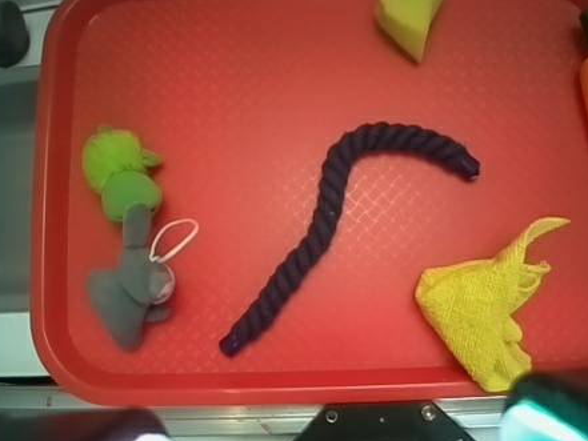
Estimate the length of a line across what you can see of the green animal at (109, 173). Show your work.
Real span ~ 4.0 cm
Endpoints: (84, 174), (148, 172)
Span in the image = sqrt((148 - 84)**2 + (174 - 172)**2) = 64 px
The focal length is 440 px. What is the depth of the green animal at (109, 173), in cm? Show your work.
Depth = focal length * real span / span in the image = 440 * 4.0 / 64 = 27.5 cm
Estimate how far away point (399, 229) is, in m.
0.29
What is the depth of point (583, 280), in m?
0.29
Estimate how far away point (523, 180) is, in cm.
29.2
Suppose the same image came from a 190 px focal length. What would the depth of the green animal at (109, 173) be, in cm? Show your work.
Depth = focal length * real span / span in the image = 190 * 4.0 / 64 = 11.9 cm
